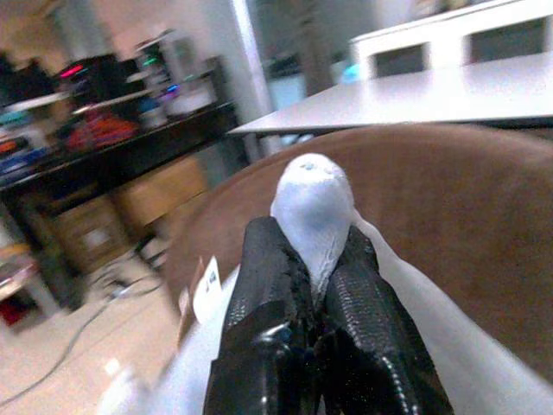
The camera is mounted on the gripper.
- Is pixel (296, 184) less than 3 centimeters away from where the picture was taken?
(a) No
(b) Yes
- a
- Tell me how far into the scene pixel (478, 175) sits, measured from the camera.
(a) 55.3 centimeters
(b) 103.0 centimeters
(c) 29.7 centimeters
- a
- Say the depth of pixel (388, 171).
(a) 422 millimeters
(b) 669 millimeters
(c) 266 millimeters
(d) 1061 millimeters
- b
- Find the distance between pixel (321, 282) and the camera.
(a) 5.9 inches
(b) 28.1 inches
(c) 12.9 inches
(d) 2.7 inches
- d
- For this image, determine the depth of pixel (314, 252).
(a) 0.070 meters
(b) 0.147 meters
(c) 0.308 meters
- a
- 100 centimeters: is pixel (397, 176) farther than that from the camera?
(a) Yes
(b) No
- b
